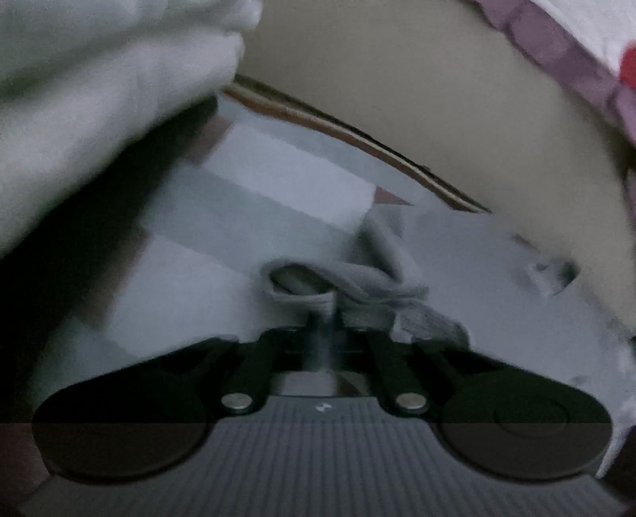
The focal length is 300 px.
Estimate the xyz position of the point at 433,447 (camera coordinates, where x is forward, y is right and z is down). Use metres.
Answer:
(0.043, 0.020, 0.034)

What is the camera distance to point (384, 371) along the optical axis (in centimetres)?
7.3

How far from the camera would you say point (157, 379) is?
2.44 inches

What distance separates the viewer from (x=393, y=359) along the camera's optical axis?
80 millimetres

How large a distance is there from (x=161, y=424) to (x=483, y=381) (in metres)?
0.075

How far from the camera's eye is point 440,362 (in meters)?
0.074

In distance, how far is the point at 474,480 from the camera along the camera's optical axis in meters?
0.037

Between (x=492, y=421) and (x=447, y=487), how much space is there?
0.018 metres

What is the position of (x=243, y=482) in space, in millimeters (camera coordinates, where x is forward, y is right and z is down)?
(41, -14, 39)

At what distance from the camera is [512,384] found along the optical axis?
5.8 cm

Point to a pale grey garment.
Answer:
(457, 265)

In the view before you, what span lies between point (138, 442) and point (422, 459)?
57 millimetres

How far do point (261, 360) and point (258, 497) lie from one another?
0.143ft

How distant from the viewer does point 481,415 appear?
0.049m

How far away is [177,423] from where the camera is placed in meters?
0.051
